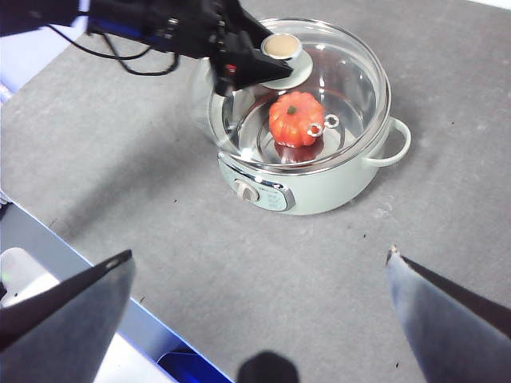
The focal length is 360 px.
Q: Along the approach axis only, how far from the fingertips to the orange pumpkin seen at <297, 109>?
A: 0.369m
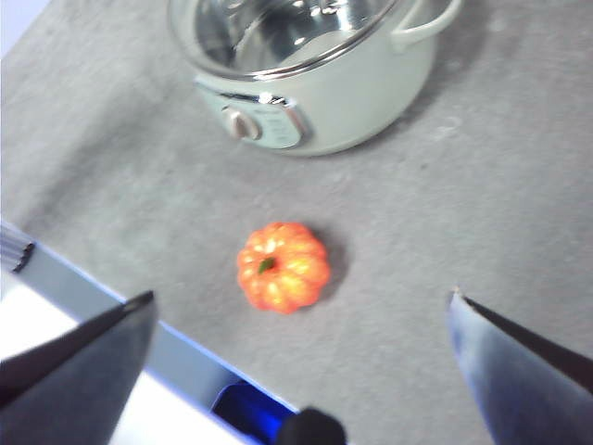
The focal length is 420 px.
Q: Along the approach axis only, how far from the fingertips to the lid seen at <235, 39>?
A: 0.404m
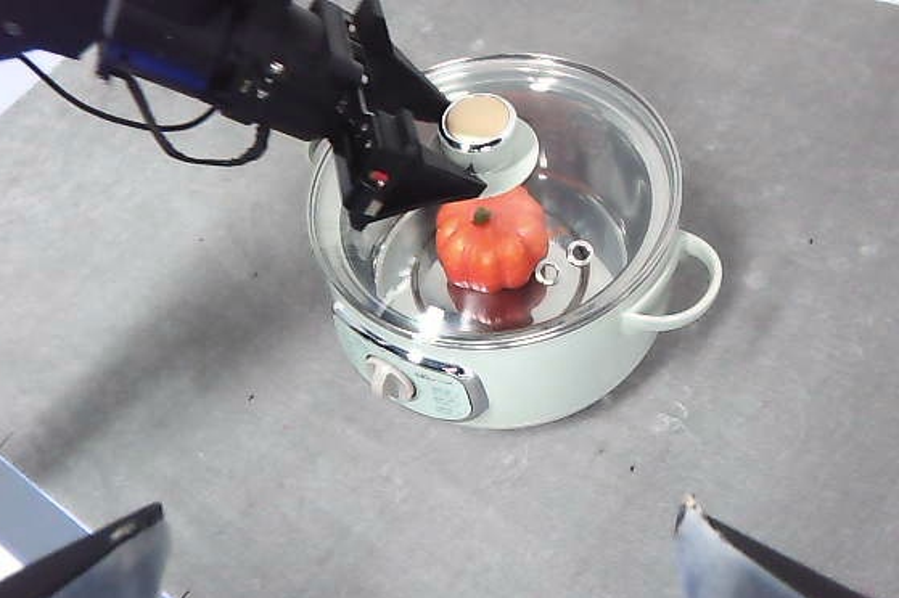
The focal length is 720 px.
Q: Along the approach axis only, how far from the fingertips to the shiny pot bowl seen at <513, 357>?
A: 0.287m
